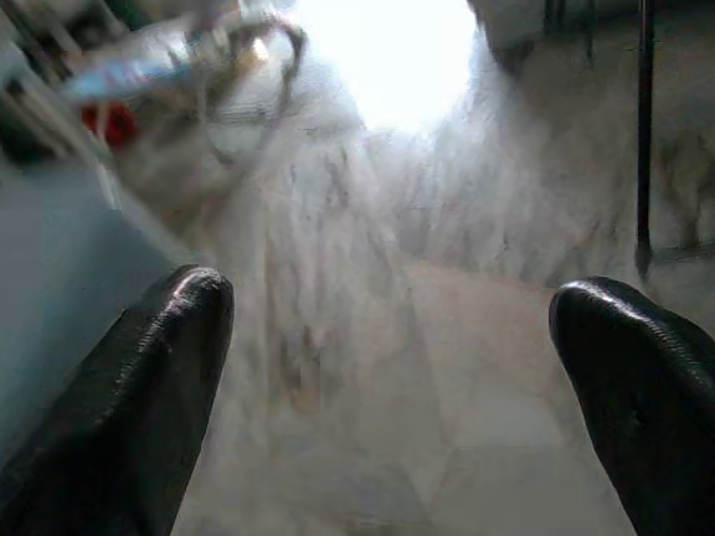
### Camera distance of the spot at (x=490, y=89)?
1210mm

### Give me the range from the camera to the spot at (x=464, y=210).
997mm

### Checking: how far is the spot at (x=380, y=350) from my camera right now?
869mm

